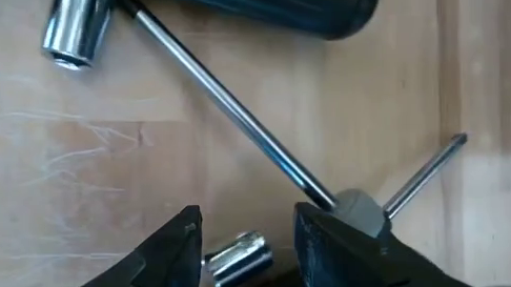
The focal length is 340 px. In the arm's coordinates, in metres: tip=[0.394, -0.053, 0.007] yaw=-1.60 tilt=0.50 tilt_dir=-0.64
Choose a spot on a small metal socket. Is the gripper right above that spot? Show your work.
Small metal socket: pixel (83, 3)
Spot straight below the gripper: (228, 220)
Error right in the picture ≈ -0.049 m
Error up in the picture ≈ 0.063 m
Picture right, in the arm's axes = (cos(yaw), sin(yaw)) = (cos(-1.60), sin(-1.60)) = (-0.029, -1.000)
Picture up, in the arm's axes = (-sin(yaw), cos(yaw)) = (1.000, -0.029)
Move = error right × picture right + error up × picture up = -0.049 × (-0.029, -1.000) + 0.063 × (1.000, -0.029) = (0.064, 0.047) m
New position = tip + move = (0.394, -0.053) + (0.064, 0.047) = (0.458, -0.006) m
Distance to move = √(0.064² + 0.047²) = 0.079 m
Lined up (within 0.02 m)? 0.079 ≥ 0.02, so no
